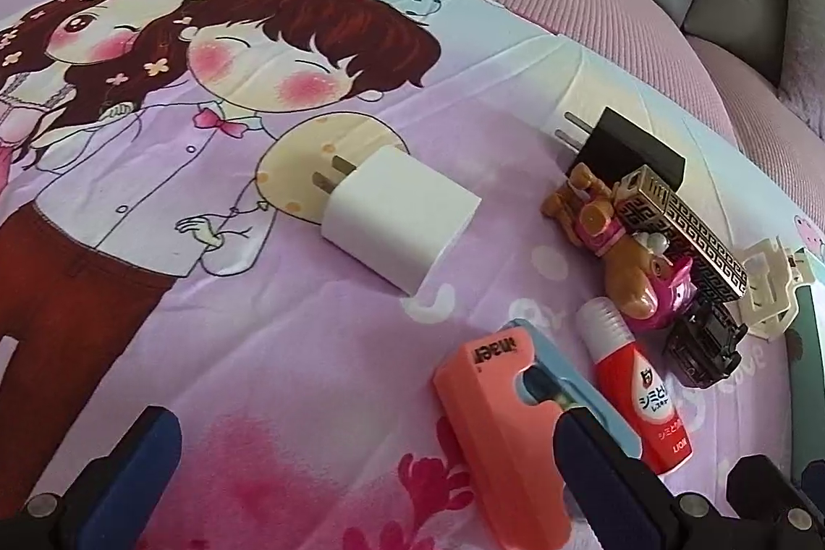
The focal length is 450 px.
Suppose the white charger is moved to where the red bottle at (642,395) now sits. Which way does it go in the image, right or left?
Right
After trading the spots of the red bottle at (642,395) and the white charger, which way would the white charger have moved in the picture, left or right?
Right
